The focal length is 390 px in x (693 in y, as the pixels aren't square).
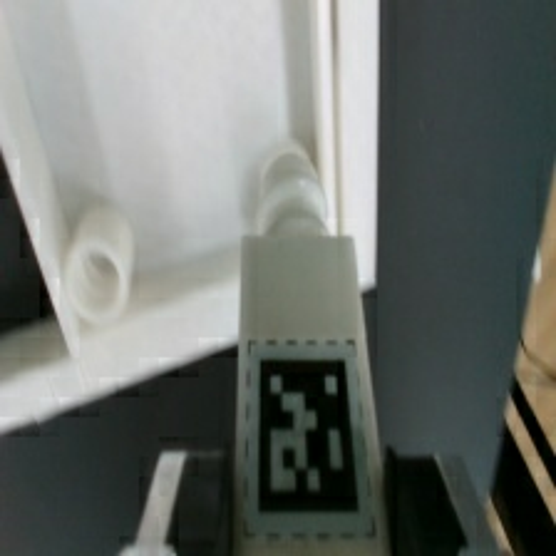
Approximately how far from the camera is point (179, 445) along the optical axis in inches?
12.97

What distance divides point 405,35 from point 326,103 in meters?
0.066

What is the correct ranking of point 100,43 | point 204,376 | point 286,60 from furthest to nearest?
1. point 204,376
2. point 286,60
3. point 100,43

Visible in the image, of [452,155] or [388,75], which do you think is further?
[452,155]

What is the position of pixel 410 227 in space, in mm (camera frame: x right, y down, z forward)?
(97, -20, 297)

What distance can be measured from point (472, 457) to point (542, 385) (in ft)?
5.089

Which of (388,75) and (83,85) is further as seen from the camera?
(388,75)

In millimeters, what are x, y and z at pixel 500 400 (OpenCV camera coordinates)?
(221, 73, 400)

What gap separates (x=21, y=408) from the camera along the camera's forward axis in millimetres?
250

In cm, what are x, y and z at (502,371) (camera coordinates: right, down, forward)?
(21.5, 5.3, 38.3)

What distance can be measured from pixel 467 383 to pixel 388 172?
17.7 centimetres

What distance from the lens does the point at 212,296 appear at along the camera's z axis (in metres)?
0.247

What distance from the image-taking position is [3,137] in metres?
0.195

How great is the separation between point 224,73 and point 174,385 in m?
0.149

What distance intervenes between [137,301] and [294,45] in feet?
0.420

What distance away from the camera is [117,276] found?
0.777ft

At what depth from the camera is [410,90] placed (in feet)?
0.844

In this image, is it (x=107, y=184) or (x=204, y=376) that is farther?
(x=204, y=376)

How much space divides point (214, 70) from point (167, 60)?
2.6 centimetres

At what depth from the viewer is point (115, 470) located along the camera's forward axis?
12.82 inches

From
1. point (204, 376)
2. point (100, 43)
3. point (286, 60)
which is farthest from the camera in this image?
point (204, 376)

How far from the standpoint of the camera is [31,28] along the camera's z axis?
198 millimetres

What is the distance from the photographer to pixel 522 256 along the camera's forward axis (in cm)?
33.2
